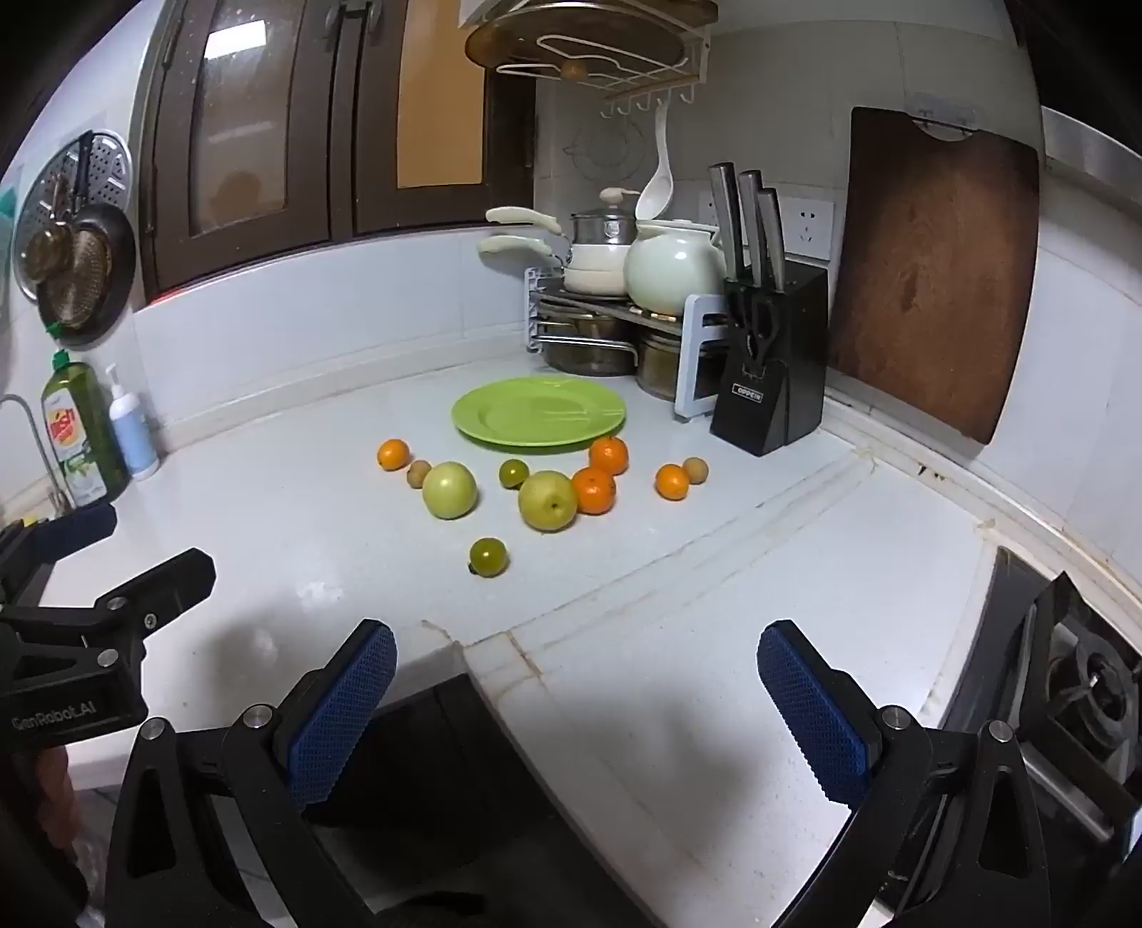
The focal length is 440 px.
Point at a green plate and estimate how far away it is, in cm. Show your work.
Position in the image: (521, 410)
Edges: (452, 412), (625, 412)
Span in pixels = 625 − 452 = 173 px
Physical span ≈ 22.1 cm
Depth = focal length × physical span / span in pixels = 440 × 22.1 / 173 = 56.2 cm
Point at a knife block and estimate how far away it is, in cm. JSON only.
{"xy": [771, 400], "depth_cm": 46.4}
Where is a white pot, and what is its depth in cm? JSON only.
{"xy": [676, 259], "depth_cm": 48.7}
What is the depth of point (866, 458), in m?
0.509
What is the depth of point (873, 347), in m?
0.457
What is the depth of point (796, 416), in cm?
50.7
